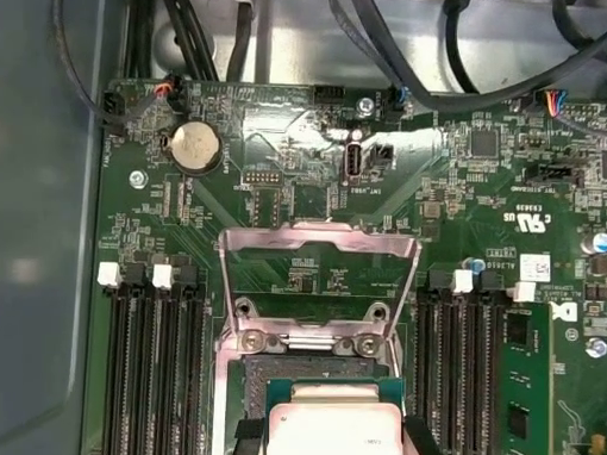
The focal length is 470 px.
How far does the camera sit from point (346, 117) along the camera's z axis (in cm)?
20.4

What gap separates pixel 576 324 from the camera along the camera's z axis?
0.196 meters

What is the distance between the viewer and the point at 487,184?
0.202 m

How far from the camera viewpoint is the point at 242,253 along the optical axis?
196 millimetres

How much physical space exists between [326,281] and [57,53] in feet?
0.427

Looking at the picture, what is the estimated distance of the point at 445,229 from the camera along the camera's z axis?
199 mm

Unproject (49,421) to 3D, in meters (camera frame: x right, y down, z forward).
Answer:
(-0.091, 0.069, 0.166)

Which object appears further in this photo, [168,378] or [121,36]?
[121,36]

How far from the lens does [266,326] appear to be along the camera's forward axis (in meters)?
0.189

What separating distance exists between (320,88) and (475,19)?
87 millimetres

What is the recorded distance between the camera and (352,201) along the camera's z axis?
0.200 m

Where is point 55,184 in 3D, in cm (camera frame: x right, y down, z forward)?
(-8.8, -1.5, 16.7)

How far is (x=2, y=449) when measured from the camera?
0.456 feet

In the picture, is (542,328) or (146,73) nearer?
(542,328)

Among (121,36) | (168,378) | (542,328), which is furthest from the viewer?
(121,36)

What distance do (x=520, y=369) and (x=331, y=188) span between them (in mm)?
102

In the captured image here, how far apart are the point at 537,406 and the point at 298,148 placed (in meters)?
0.135

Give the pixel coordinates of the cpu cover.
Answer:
(320, 235)
